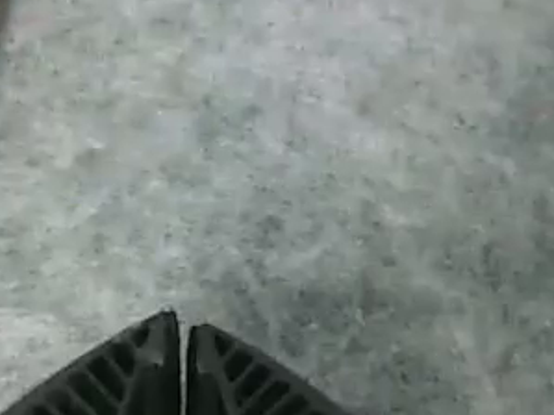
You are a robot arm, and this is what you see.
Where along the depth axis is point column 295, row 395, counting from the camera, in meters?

0.107m

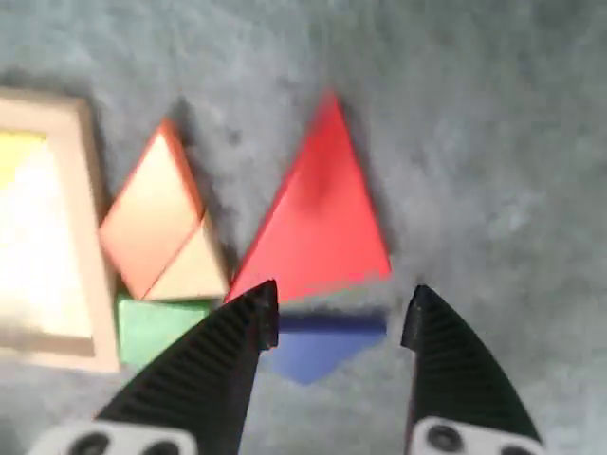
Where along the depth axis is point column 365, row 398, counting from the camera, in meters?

0.203m

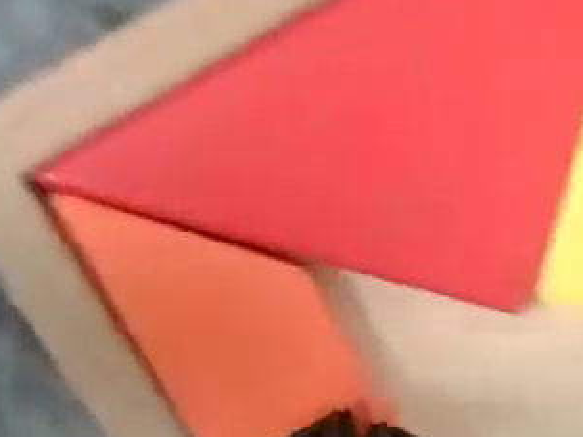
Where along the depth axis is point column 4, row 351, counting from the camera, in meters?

0.131m

